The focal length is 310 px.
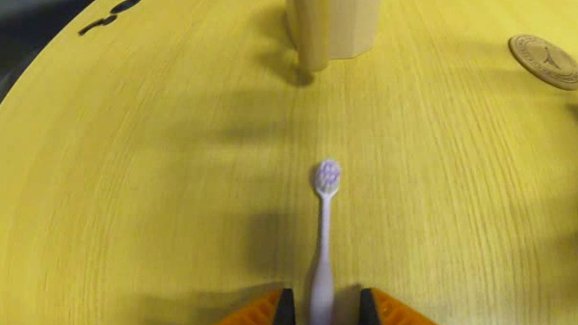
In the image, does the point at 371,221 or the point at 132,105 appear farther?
the point at 132,105

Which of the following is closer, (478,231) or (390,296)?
(390,296)

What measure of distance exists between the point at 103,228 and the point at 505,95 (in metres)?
0.317

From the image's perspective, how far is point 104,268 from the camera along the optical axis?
0.528 feet

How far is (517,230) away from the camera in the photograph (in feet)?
0.465

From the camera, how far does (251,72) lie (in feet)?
0.778

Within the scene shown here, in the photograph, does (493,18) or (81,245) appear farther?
(493,18)

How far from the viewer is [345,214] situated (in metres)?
0.164

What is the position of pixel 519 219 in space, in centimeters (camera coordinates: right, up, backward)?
(13.7, -3.9, -14.5)

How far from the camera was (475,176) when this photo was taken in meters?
0.165

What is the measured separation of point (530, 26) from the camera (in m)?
0.254

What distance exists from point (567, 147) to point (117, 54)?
1.450ft

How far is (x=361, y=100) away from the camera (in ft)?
0.681

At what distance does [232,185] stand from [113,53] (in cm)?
25.4

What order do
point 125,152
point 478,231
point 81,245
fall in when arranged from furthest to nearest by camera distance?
point 125,152
point 81,245
point 478,231

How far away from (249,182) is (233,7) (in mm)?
251

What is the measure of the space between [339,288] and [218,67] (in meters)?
0.212

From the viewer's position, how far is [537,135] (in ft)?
0.571

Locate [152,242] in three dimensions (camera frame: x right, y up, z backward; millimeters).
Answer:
(-83, -53, -168)

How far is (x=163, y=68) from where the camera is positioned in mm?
257

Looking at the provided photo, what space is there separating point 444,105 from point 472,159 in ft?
0.172

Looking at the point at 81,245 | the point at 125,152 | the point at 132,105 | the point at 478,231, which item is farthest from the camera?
the point at 132,105

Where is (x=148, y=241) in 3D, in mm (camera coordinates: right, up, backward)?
(-86, -53, -168)
